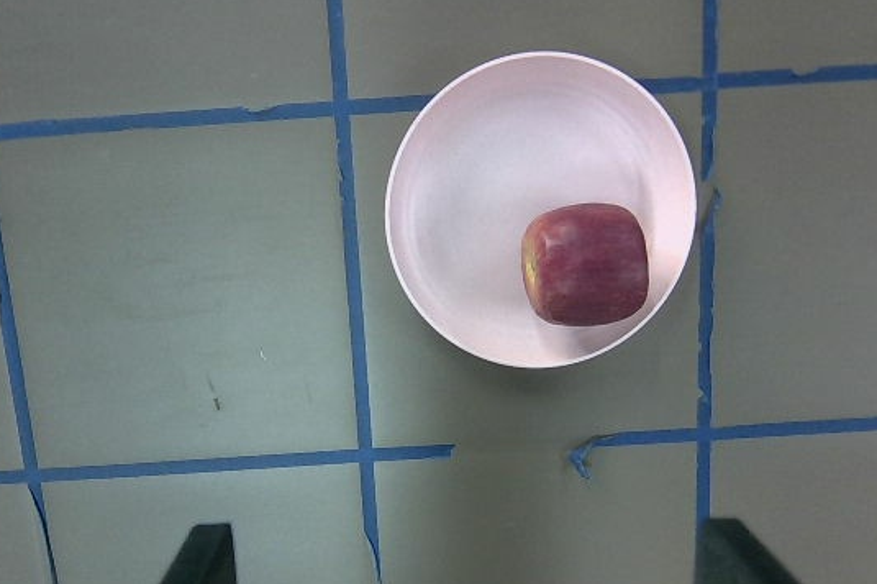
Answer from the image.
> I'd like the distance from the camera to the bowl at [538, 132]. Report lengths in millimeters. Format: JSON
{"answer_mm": 495}
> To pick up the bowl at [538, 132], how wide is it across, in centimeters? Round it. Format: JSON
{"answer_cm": 20}
